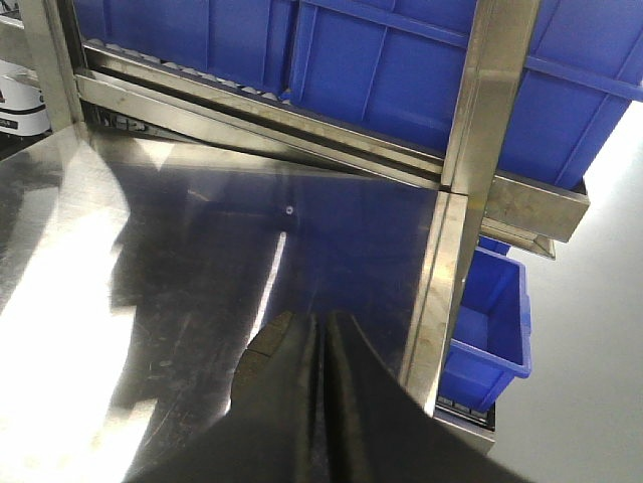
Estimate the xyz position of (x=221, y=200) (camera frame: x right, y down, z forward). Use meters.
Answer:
(-0.125, -0.029, 0.620)

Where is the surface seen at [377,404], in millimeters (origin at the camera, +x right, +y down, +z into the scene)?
(9, 28, 78)

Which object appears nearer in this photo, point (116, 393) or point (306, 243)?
point (116, 393)

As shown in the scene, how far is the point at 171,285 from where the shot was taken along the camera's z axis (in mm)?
486

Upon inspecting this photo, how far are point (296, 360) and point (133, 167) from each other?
64.0 centimetres

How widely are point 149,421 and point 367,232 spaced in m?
0.312

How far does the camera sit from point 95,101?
77.5 centimetres

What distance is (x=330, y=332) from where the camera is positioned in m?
0.106

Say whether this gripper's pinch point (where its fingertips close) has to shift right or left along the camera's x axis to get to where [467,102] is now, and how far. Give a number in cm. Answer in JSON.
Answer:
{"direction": "right", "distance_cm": 17.4}

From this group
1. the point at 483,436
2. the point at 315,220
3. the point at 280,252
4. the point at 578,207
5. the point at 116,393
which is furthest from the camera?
the point at 483,436

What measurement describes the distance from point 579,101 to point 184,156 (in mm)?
533

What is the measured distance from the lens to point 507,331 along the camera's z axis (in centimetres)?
118.3

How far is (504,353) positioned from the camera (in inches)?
44.78

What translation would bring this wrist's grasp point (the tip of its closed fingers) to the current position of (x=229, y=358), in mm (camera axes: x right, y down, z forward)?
(-77, 82, 296)

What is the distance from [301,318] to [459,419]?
117.0 cm

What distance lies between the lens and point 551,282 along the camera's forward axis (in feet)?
5.649

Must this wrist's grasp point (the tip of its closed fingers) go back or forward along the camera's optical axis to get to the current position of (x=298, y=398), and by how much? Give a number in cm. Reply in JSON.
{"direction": "back", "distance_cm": 4.1}

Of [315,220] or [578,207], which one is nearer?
[315,220]

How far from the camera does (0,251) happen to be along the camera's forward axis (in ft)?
1.678

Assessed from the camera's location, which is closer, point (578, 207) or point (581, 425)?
point (578, 207)

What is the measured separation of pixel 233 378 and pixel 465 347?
780mm

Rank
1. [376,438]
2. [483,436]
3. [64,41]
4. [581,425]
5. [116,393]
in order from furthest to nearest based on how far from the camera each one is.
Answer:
[581,425], [483,436], [64,41], [116,393], [376,438]

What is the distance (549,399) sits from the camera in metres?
1.341

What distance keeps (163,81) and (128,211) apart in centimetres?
27.7

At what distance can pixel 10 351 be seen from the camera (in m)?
0.408

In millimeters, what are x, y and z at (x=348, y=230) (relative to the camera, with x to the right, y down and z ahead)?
(31, 8, 585)

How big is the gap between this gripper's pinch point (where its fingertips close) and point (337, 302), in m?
0.365
